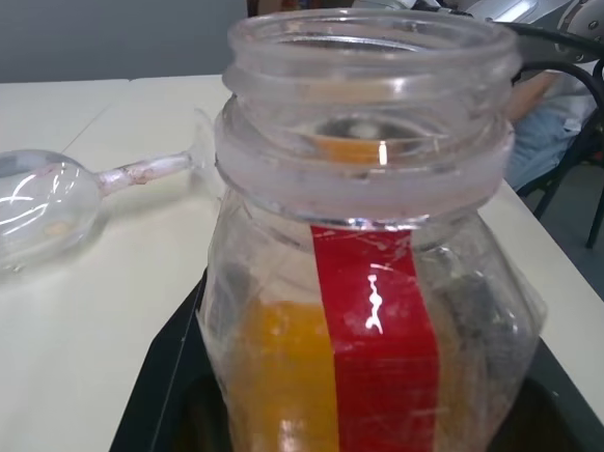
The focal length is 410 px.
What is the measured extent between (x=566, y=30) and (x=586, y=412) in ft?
0.829

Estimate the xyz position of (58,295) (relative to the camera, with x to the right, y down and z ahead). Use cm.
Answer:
(-14.3, 4.1, 24.0)

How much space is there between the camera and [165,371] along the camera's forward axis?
2.48 inches

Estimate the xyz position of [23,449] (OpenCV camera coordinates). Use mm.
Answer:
(-117, 94, 172)

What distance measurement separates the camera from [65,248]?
274mm

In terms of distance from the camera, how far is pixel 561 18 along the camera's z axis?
238 mm

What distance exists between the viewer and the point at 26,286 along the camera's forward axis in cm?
24.6

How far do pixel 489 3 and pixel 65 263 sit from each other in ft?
1.024

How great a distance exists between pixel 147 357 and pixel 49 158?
0.239 metres

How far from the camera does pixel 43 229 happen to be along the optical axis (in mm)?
258

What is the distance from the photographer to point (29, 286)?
0.246m

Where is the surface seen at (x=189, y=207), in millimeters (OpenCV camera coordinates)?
(-84, -14, 309)

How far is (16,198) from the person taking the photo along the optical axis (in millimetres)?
249

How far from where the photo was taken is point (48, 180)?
252 millimetres

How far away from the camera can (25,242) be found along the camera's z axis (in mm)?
258

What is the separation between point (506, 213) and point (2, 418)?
298 millimetres
